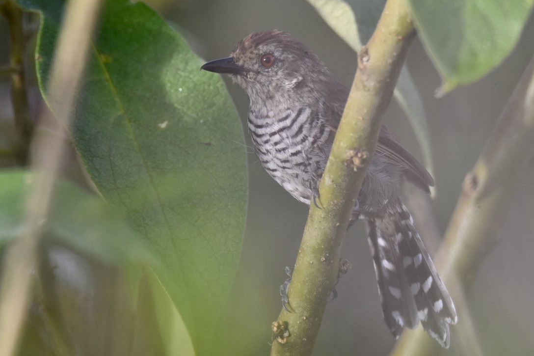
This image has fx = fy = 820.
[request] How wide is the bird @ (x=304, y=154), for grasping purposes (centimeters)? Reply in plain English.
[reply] The bird @ (x=304, y=154): about 4.7 cm.
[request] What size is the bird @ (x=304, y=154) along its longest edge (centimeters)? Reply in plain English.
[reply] 15.0 cm or so.
